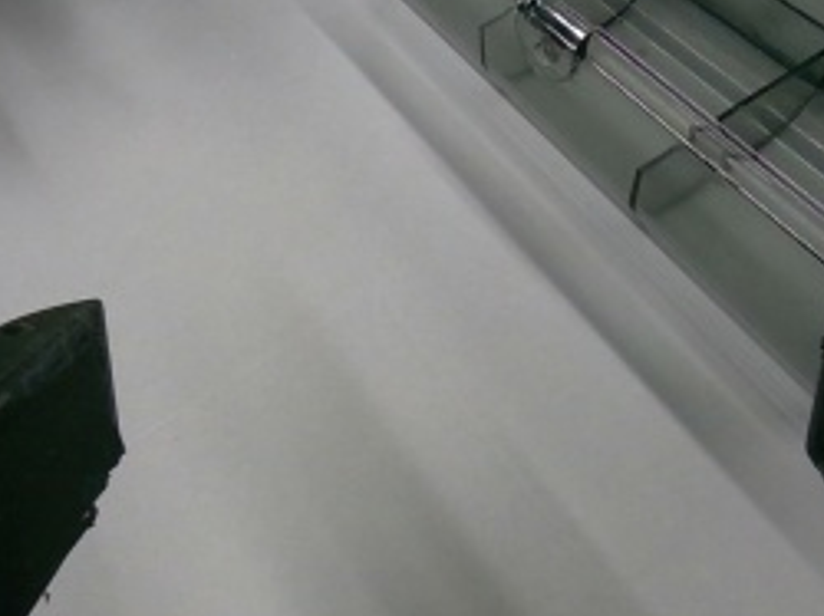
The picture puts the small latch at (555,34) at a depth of six inches.
